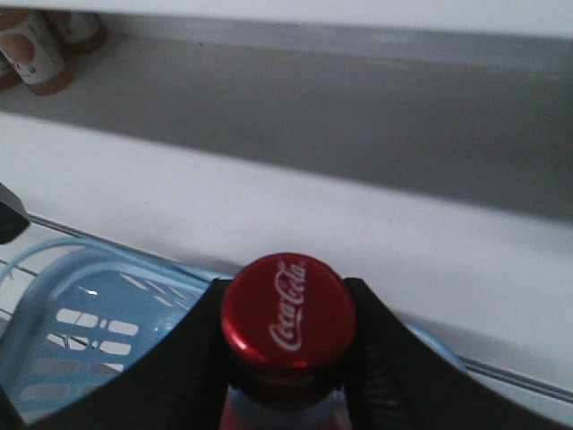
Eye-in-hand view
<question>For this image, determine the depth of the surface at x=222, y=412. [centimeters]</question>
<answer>about 8.0 centimeters</answer>
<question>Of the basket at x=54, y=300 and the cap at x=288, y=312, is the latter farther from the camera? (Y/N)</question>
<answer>N</answer>
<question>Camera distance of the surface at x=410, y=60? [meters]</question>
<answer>about 0.533 meters</answer>
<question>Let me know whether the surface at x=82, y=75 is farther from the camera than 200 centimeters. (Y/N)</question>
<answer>N</answer>
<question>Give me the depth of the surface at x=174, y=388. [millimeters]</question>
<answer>about 67 millimeters</answer>
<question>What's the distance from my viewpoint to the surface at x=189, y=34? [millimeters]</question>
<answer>about 664 millimeters</answer>
